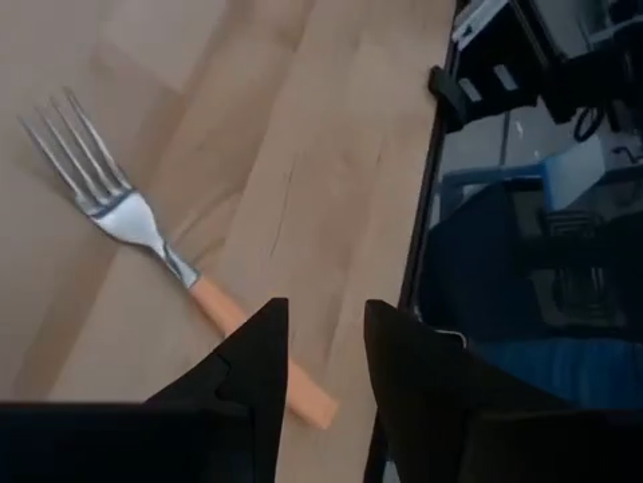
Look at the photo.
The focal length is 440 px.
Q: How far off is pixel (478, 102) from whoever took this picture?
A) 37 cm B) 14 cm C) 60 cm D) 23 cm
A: C)
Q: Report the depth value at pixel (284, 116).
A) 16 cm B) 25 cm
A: B)
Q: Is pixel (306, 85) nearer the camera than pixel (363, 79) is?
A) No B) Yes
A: B)
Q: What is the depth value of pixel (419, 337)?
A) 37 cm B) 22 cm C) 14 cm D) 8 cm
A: D)
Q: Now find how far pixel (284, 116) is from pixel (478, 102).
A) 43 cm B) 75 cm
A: A)
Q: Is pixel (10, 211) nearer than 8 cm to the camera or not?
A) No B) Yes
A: A)
